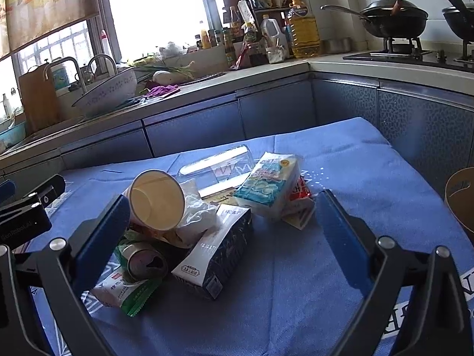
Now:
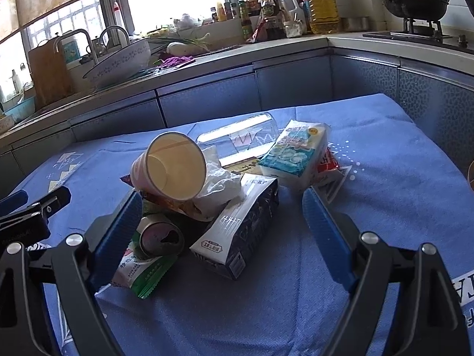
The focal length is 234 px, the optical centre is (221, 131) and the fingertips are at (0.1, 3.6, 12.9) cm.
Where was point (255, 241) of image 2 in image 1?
[230, 266]
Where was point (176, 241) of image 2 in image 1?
[160, 266]
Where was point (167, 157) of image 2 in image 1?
[151, 190]
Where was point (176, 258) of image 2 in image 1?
[161, 281]
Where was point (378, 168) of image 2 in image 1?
[349, 194]
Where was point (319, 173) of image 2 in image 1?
[291, 201]
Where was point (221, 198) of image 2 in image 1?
[199, 228]
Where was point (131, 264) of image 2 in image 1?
[120, 286]
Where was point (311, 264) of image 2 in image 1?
[283, 286]
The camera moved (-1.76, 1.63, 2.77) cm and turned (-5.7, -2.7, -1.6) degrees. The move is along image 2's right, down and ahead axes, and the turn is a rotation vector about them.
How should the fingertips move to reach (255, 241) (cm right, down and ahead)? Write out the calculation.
Match in image 1: (230, 266)
Lens distortion: too large to triangulate
Depth ≈ 23.0 cm
Right of the camera ≈ 3.6 cm
Down from the camera ≈ 11.9 cm
Offset = (right, down, depth) - fingertips = (3.6, 11.9, 23.0) - (0.1, 3.6, 12.9) = (3.5, 8.3, 10.1) cm
Between the fingers? no
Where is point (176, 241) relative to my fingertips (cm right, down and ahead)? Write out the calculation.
Match in image 1: (160, 266)
Lens distortion: too large to triangulate
Depth ≈ 24.8 cm
Right of the camera ≈ -5.3 cm
Down from the camera ≈ 12.9 cm
Offset = (right, down, depth) - fingertips = (-5.3, 12.9, 24.8) - (0.1, 3.6, 12.9) = (-5.4, 9.3, 11.9) cm
Between the fingers? no
